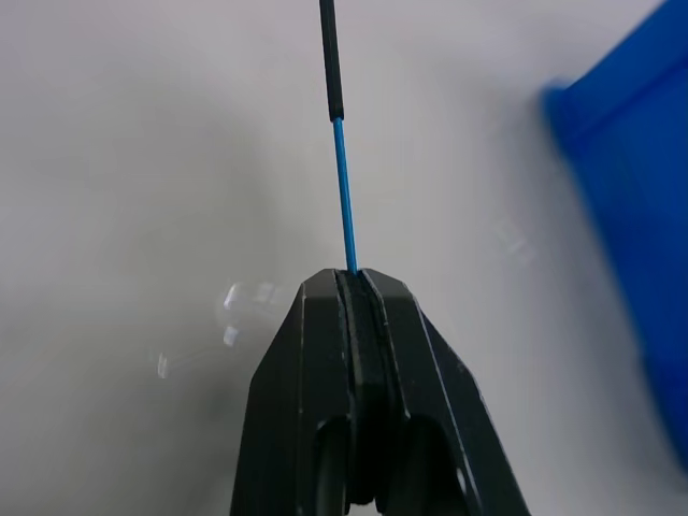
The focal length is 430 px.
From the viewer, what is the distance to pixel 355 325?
6.9 centimetres

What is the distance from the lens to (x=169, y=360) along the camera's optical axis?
0.349ft

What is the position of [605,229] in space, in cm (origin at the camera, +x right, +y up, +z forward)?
(12.7, 1.3, 19.5)

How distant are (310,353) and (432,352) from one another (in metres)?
0.019

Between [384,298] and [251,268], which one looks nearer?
[384,298]

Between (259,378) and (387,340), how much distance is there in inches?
0.80

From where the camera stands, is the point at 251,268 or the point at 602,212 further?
the point at 602,212

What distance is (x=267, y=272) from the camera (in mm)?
126

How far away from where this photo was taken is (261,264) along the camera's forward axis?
0.414 ft

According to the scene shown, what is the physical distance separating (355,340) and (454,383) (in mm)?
16

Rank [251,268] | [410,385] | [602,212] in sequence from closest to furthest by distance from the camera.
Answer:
[410,385]
[251,268]
[602,212]

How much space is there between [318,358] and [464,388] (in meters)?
0.022

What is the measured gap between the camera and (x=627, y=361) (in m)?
0.170

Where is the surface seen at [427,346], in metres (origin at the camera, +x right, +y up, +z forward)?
(0.014, -0.014, 0.065)

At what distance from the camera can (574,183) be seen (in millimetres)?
205

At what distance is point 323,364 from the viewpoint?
61 millimetres

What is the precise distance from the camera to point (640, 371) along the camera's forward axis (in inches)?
6.72

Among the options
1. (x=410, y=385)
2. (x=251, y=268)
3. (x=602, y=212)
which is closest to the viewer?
(x=410, y=385)

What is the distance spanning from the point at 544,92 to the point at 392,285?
0.654 feet

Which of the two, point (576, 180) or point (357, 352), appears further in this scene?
point (576, 180)

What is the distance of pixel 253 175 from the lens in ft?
0.445

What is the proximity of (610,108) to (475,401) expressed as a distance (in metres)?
0.190

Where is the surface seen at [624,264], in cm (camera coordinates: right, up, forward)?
(13.0, -0.3, 18.6)
